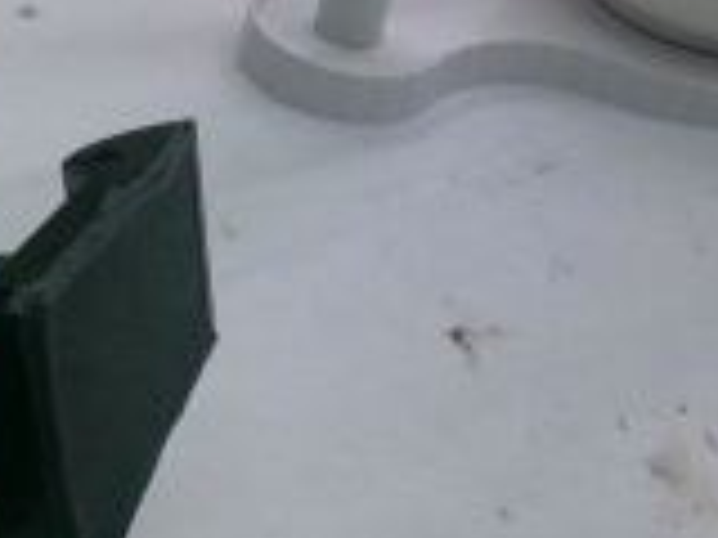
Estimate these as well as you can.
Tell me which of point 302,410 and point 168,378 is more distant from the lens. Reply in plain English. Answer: The farther one is point 302,410.
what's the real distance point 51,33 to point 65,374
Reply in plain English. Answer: Straight line: 0.219m.
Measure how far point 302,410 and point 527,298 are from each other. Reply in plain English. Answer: I get 0.065m.
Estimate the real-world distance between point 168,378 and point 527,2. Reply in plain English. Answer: Somewhere around 0.257m.
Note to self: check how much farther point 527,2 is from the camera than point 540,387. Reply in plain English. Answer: I'd say 0.110m.
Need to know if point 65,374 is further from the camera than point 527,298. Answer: No.
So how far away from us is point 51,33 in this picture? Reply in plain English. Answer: 0.272m or so.
